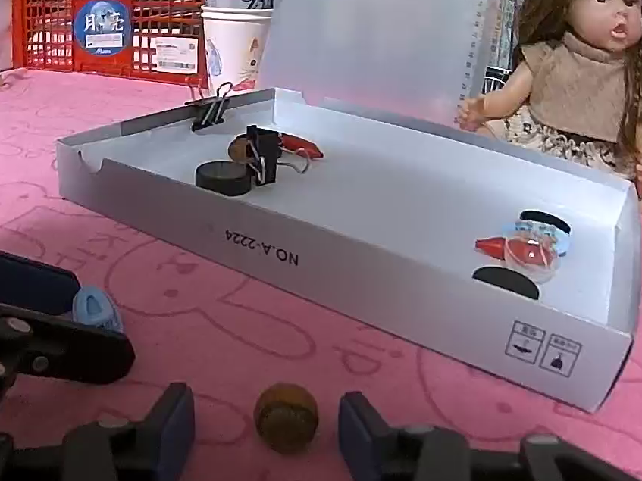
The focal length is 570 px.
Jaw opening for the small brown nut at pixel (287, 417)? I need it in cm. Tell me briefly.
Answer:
That'd be about 2.0 cm.
